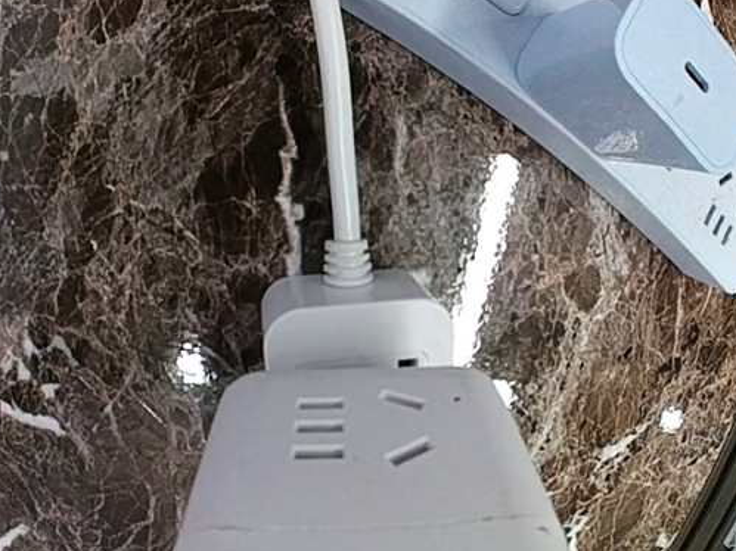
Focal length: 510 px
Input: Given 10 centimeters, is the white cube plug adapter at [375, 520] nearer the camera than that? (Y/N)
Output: Y
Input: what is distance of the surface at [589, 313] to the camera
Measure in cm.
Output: 17.0 centimeters
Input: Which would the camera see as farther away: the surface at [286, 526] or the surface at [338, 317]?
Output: the surface at [338, 317]
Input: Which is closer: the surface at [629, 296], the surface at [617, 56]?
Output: the surface at [617, 56]
